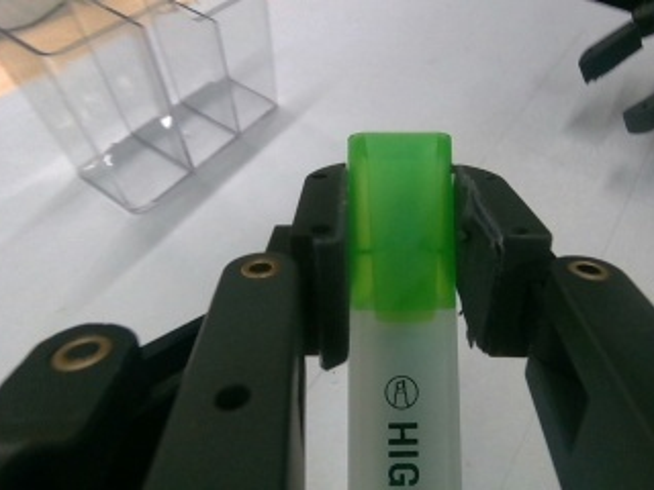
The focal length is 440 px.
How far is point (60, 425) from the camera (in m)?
0.05
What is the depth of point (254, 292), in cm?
7.2
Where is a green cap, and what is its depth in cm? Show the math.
Location: (401, 190)
Opposite edges: (399, 132), (403, 320)
Span in the image = √((403 - 399)² + (320 - 132)²) = 188 px
True span ≈ 4.3 cm
Depth = focal length × true span / span in the image = 440 × 4.3 / 188 = 10.1 cm
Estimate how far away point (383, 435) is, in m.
0.10
